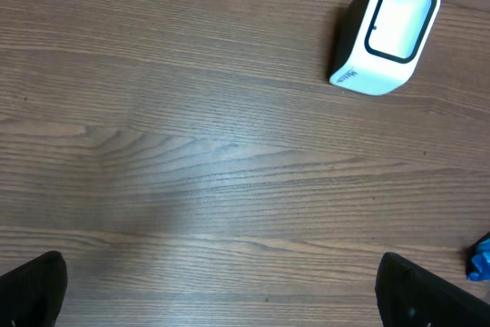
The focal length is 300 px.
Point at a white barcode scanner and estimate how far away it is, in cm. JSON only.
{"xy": [386, 27], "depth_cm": 34.4}
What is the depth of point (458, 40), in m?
0.455
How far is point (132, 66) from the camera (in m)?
0.362
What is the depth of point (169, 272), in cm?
36.1
